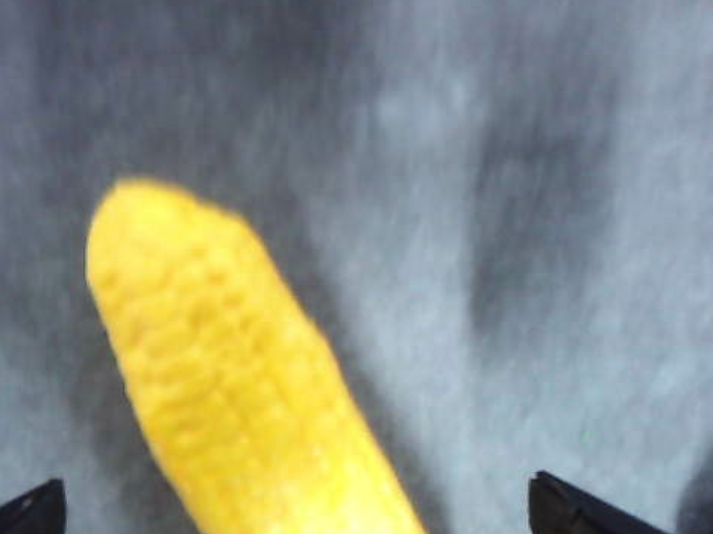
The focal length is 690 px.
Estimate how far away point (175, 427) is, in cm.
12.8
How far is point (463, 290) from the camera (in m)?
0.165
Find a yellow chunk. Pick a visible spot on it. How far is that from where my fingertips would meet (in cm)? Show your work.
Where the fingertips would meet: pixel (299, 498), depth ≈ 13.3 cm
Yellow chunk: pixel (255, 433), depth ≈ 12.8 cm
Ahead = object depth - fingertip depth = 12.8 - 13.3 = -0.5 cm
Right of the fingertips ≈ -0.8 cm
Down from the fingertips ≈ -1.3 cm
Distance = √(ahead² + right² + down²) = √((-0.5)² + (-0.8)² + (-1.3)²) = 1.6 cm
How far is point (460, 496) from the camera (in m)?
0.176
